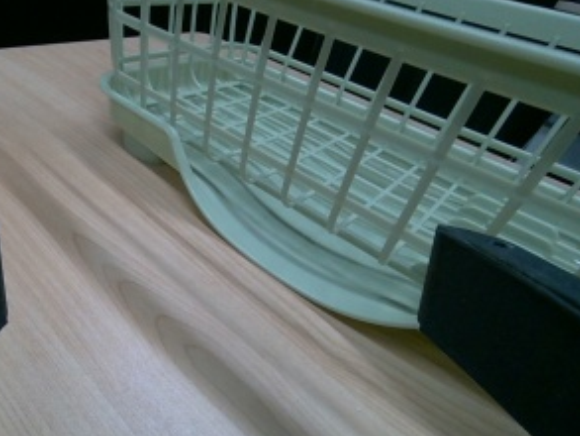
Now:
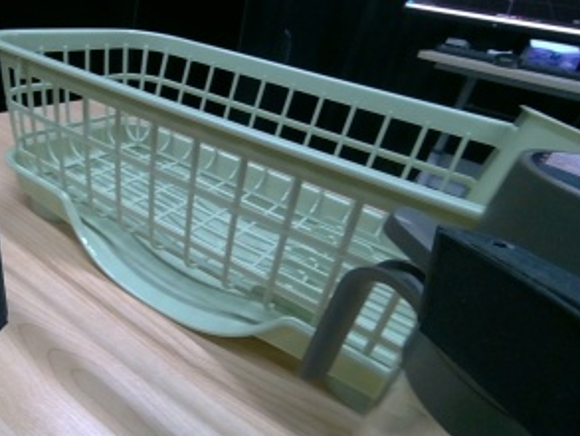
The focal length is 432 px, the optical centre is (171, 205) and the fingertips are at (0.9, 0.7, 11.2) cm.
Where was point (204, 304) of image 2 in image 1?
[340, 279]
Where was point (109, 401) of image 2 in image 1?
[235, 390]
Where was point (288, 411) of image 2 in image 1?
[461, 431]
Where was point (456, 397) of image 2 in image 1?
out of view
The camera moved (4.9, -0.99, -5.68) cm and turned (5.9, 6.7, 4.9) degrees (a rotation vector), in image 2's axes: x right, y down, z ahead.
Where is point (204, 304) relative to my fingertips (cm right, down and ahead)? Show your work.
Same point in image 1: (340, 279)
Lens distortion: small
Without the rotation = (340, 279) rotated by (-5.9, -6.7, -4.9) degrees = (294, 309)
Shift in x = 294 - 204 = 90 px
Pixels from centre = 294 - 171 = 123 px
Depth = (focal length · move right - pixels from centre · move ahead) / shift = (432 · 4.9 - 123 · (-5.68)) / 90 = (2116.8 - (-698.64)) / 90 = 2815.44 / 90 = 31.3 cm
Right of the camera = (x - centre x) · depth / focal length = (204 - 171) · 31.3 / 432 = 2.4 cm
Down from the camera = (y - centre y) · depth / focal length = (304 - 205) · 31.3 / 432 = 7.2 cm
Offset = (right, down, depth) - fingertips = (2.4, 7.2, 31.3) - (0.9, 0.7, 11.2) = (1.5, 6.5, 20.1) cm
Would the fingertips close on that exact spot? no
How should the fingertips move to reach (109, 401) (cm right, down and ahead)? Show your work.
Same point in image 1: (235, 390)
Lens distortion: small
Without the rotation = (235, 390) rotated by (-5.9, -6.7, -4.9) degrees = (204, 438)
Shift in x = 204 - 109 = 95 px
Pixels from centre = 204 - 171 = 33 px
Depth = (focal length · move right - pixels from centre · move ahead) / shift = (432 · 4.9 - 33 · (-5.68)) / 95 = (2116.8 - (-187.44)) / 95 = 2304.24 / 95 = 24.3 cm
Right of the camera = (x - centre x) · depth / focal length = (109 - 171) · 24.3 / 432 = -3.5 cm
Down from the camera = (y - centre y) · depth / focal length = (401 - 205) · 24.3 / 432 = 11.0 cm
Offset = (right, down, depth) - fingertips = (-3.5, 11.0, 24.3) - (0.9, 0.7, 11.2) = (-4.4, 10.3, 13.1) cm
Would the fingertips close on that exact spot? no
